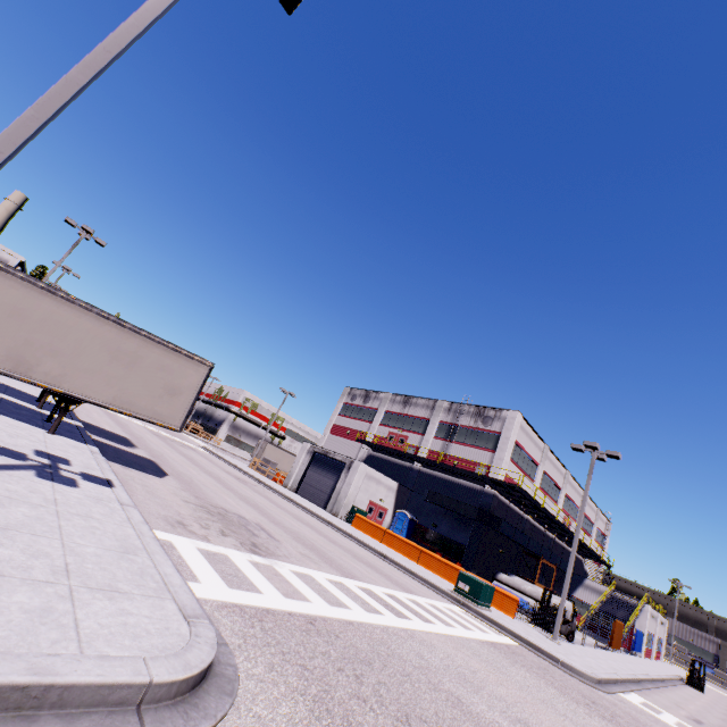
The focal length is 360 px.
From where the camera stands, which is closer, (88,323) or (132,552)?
(132,552)

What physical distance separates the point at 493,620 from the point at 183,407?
15.7m

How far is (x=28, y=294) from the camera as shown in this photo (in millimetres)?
10547

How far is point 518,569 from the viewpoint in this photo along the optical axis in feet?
116

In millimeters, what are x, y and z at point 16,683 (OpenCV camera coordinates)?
(-2514, 2316, 2633)

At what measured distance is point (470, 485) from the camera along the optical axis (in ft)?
108

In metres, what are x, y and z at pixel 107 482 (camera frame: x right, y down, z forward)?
(-6.23, 2.89, 8.84)

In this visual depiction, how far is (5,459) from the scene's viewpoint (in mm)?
7078

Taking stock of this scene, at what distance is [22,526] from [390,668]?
248 inches

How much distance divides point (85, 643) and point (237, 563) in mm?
5402

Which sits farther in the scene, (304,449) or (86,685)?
(304,449)

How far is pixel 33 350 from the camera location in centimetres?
1066

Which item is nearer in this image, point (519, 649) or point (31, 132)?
point (31, 132)

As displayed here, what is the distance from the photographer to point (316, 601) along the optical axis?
8289mm

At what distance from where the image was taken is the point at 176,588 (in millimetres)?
5090

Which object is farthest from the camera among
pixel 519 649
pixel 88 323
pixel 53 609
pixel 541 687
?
pixel 519 649

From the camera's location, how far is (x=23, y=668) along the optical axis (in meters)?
2.74

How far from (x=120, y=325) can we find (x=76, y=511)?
768 centimetres

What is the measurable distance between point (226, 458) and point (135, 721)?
129 ft

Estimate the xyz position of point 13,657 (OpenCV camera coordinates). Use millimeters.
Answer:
(-2696, 2259, 2797)

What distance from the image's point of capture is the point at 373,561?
58.9 ft

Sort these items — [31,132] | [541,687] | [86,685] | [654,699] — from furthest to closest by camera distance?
[654,699]
[541,687]
[31,132]
[86,685]

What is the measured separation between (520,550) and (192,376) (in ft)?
115
